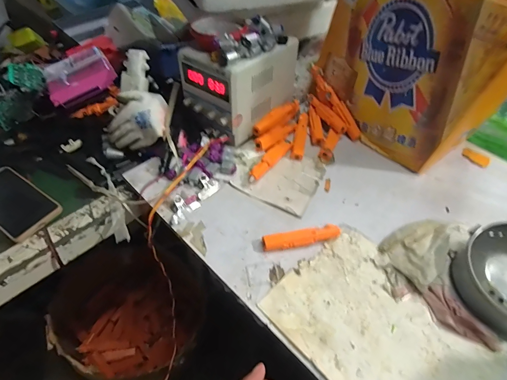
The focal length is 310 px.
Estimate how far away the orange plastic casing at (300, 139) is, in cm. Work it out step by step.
Edge pixels: (304, 112), (296, 159)
Actual size ~ 9.7 cm
Size in the image = sqrt((304 - 296)**2 + (159 - 112)**2) = 48 px
Depth = focal length * actual size / size in the image = 310 * 9.7 / 48 = 62.6 cm
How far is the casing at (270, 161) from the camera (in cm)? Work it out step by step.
Edge pixels: (250, 181), (289, 142)
Actual size ~ 10.2 cm
Size in the image = sqrt((289 - 250)**2 + (181 - 142)**2) = 55 px
Depth = focal length * actual size / size in the image = 310 * 10.2 / 55 = 57.5 cm
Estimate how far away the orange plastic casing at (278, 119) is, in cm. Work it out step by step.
Edge pixels: (253, 129), (299, 106)
Actual size ~ 10.4 cm
Size in the image = sqrt((299 - 253)**2 + (129 - 106)**2) = 51 px
Depth = focal length * actual size / size in the image = 310 * 10.4 / 51 = 63.2 cm
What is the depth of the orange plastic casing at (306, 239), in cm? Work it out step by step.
Edge pixels: (263, 244), (340, 231)
Actual size ~ 12.3 cm
Size in the image = sqrt((340 - 263)**2 + (244 - 231)**2) = 78 px
Depth = focal length * actual size / size in the image = 310 * 12.3 / 78 = 48.9 cm
